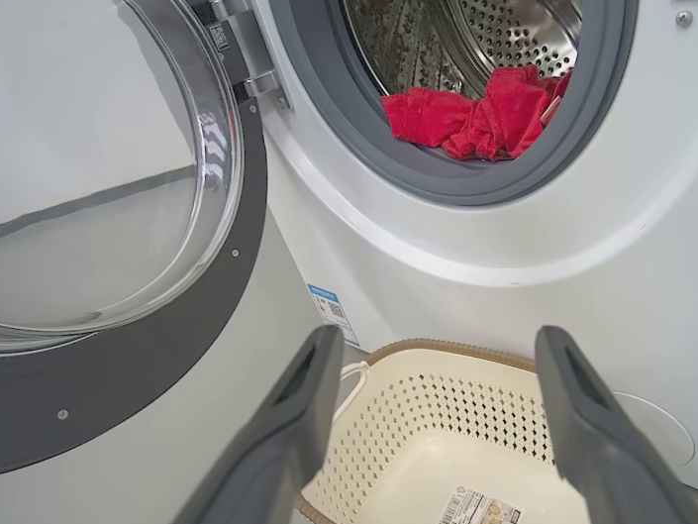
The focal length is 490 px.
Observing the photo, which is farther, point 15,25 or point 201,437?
point 201,437

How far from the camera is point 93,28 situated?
1.546 ft

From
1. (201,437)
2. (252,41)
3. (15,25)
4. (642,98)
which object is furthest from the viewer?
(201,437)

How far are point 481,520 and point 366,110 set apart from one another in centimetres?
48.2

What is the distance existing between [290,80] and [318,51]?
4.6cm

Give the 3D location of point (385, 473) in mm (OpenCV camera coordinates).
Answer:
(45, 271, 602)

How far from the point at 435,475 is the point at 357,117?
0.437m

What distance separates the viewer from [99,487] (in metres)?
0.759

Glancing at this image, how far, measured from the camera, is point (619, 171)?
0.339 metres

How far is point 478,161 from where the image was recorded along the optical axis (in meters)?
0.512

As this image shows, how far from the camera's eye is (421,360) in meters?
0.582

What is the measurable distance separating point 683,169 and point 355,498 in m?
0.486

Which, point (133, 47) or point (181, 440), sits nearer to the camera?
point (133, 47)

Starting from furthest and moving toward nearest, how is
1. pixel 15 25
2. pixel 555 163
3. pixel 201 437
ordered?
pixel 201 437, pixel 15 25, pixel 555 163

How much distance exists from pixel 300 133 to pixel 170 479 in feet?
1.736

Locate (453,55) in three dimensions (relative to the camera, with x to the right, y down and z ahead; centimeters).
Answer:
(15.0, -29.5, 70.9)

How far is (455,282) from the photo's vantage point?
512 mm

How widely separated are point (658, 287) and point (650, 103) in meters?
0.137

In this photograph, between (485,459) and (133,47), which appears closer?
(133,47)

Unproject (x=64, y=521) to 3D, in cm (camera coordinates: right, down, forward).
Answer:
(-40.7, 37.4, 72.5)

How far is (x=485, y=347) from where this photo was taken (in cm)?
54.4

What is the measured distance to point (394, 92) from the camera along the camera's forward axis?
1.950 ft

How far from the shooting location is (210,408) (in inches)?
32.80
